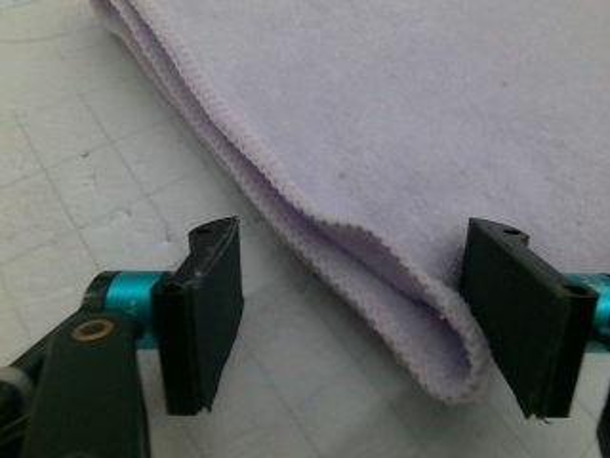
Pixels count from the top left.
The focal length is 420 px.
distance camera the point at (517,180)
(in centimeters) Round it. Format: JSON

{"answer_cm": 12}

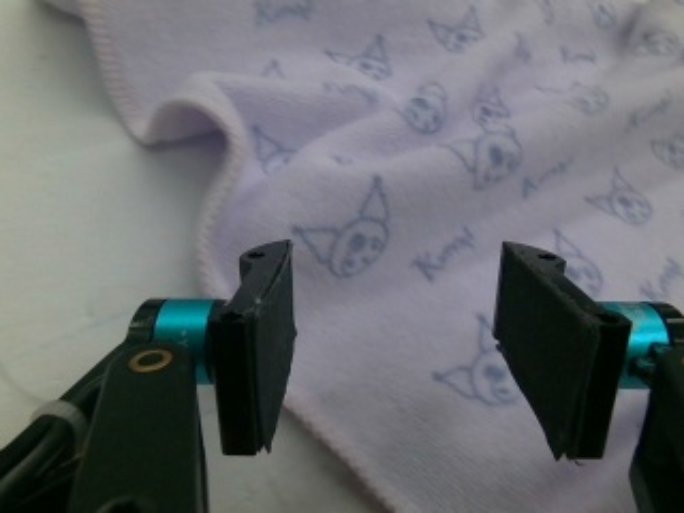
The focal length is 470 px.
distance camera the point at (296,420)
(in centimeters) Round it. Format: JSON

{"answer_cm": 12}

